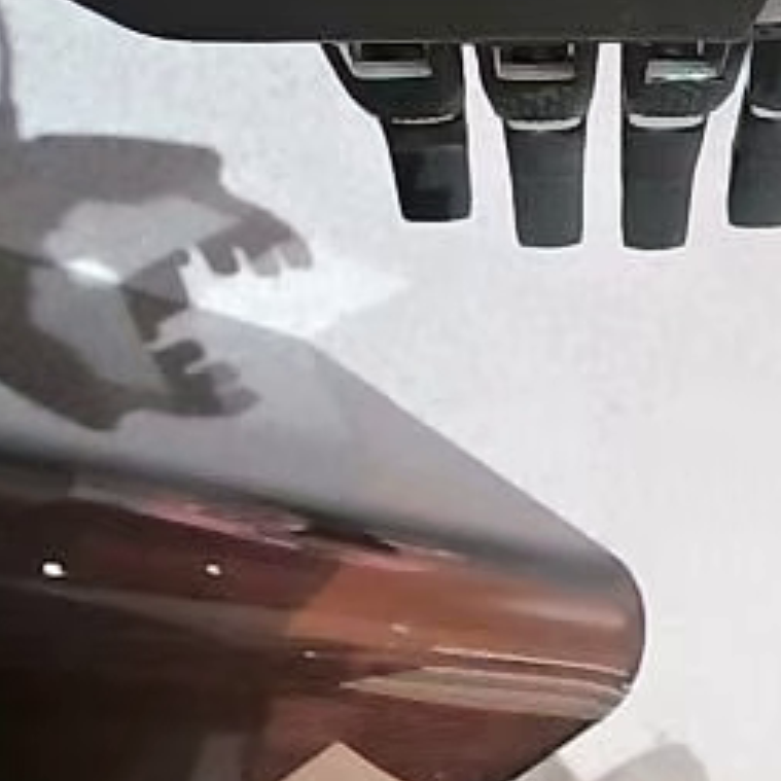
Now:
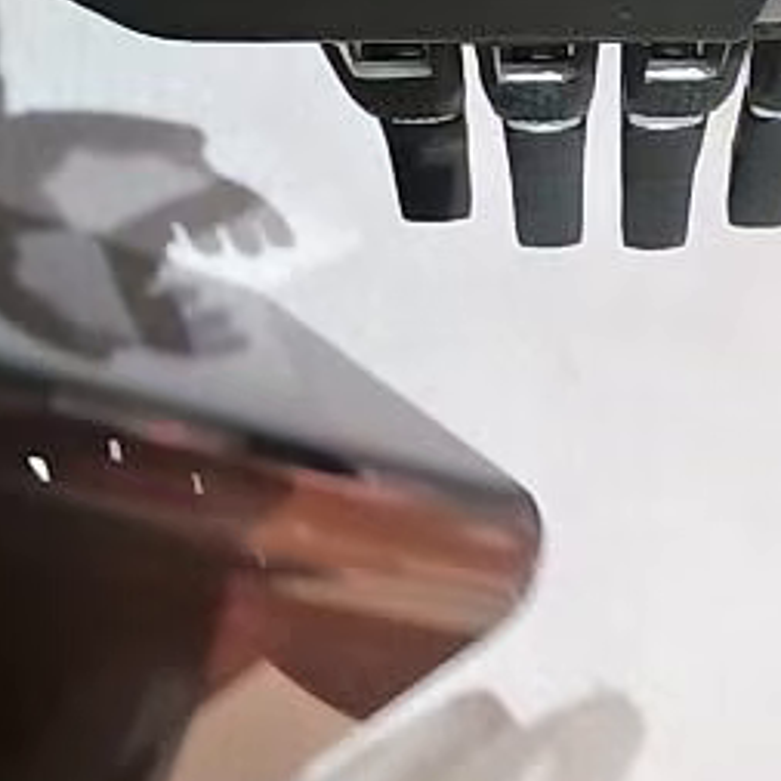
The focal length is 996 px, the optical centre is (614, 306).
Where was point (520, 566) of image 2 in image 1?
[628, 646]
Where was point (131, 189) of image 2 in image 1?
[155, 228]
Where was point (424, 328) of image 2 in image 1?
[471, 364]
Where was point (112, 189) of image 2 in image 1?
[135, 228]
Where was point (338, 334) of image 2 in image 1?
[382, 374]
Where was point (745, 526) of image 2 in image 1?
out of view
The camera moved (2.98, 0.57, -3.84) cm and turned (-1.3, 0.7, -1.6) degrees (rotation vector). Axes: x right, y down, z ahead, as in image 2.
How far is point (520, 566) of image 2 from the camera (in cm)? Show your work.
In image 1: (628, 646)
Lens distortion: small
Without the rotation = (628, 646) rotated by (1.3, -0.7, 1.6) degrees = (607, 621)
Shift in x = 607 − 520 = 87 px
Pixels from centre = 607 − 614 = -7 px
Depth = (focal length × move right − pixels from centre × move ahead) ÷ shift = (996 × 2.98 − (-7) × (-3.84)) ÷ 87 = (2968.08 − 26.88) ÷ 87 = 2941.2 ÷ 87 = 33.8 cm
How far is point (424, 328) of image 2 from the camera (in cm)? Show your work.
In image 1: (471, 364)
Lens distortion: small
Without the rotation = (471, 364) rotated by (1.3, -0.7, 1.6) degrees = (457, 337)
Shift in x = 457 − 424 = 33 px
Pixels from centre = 457 − 614 = -157 px
Depth = (focal length × move right − pixels from centre × move ahead) ÷ shift = (996 × 2.98 − (-157) × (-3.84)) ÷ 33 = (2968.08 − 602.88) ÷ 33 = 2365.2 ÷ 33 = 71.7 cm
